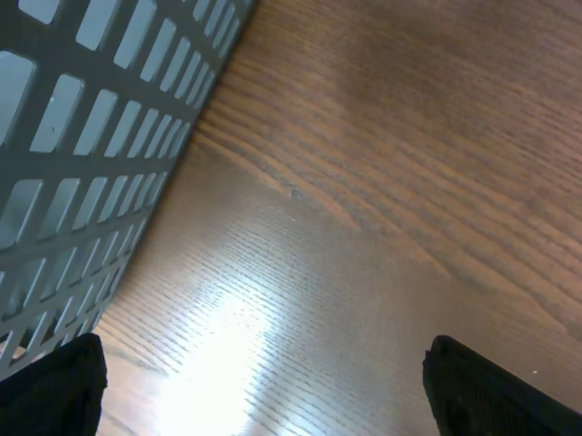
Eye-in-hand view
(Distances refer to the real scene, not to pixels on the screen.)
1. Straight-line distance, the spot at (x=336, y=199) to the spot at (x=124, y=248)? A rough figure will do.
0.16 m
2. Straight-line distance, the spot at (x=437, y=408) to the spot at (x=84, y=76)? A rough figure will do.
0.14 m
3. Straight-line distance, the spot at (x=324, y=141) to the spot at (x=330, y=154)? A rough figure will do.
0.01 m
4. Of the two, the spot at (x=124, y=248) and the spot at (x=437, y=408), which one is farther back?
The spot at (x=124, y=248)
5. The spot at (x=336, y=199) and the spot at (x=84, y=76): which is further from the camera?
The spot at (x=336, y=199)
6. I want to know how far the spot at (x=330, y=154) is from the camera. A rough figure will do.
0.30 m
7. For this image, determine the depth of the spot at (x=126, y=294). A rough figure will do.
0.32 m
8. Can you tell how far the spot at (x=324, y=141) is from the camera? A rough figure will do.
0.30 m
